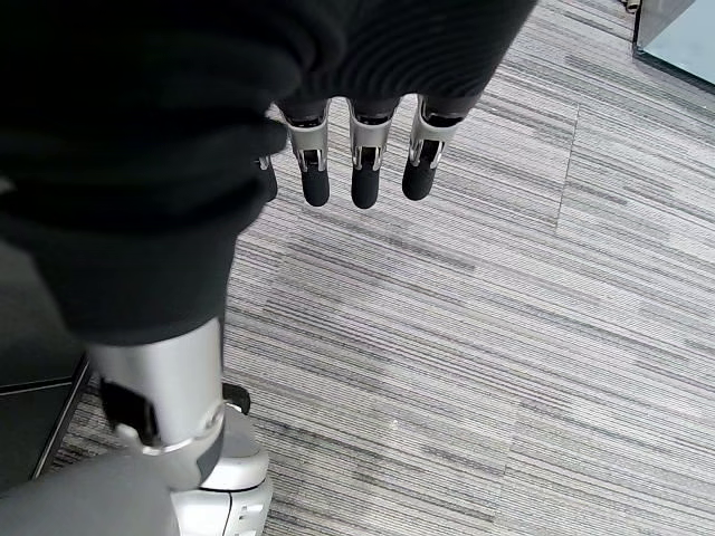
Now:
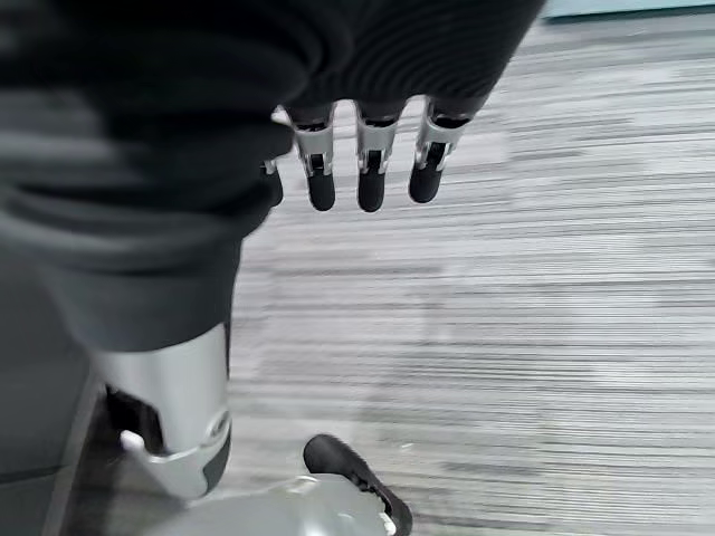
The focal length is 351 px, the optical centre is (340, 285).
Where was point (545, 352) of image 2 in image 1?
[537, 374]
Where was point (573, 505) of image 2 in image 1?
[518, 507]
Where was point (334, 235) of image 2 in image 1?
hidden
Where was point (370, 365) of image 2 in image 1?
[378, 339]
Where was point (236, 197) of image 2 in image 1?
on the gripper
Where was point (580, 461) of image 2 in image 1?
[534, 473]
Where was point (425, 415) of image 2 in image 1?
[417, 401]
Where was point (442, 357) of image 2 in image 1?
[449, 352]
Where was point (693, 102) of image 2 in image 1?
out of view
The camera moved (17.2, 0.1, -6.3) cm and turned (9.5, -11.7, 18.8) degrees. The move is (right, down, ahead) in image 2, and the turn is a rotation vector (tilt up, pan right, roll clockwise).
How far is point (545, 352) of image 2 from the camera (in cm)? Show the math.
Same point in image 1: (537, 374)
Lens distortion: small
With the camera's turn undone = (537, 374) rotated by (-9.5, 11.7, -18.8) degrees = (691, 360)
Shift in x = 691 − 545 = 146 px
Pixels from centre = 691 − 340 = 351 px
Depth = (focal length × move right − pixels from centre × move ahead) / shift = (351 × 17.2 − 351 × (-6.3)) / 146 = (6037.2 − (-2211.3)) / 146 = 8248.5 / 146 = 56.5 cm
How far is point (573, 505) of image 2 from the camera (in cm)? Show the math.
Same point in image 1: (518, 507)
Lens distortion: small
With the camera's turn undone = (518, 507) rotated by (-9.5, 11.7, -18.8) degrees = (751, 539)
Shift in x = 751 − 573 = 178 px
Pixels from centre = 751 − 340 = 411 px
Depth = (focal length × move right − pixels from centre × move ahead) / shift = (351 × 17.2 − 411 × (-6.3)) / 178 = (6037.2 − (-2589.3)) / 178 = 8626.5 / 178 = 48.5 cm
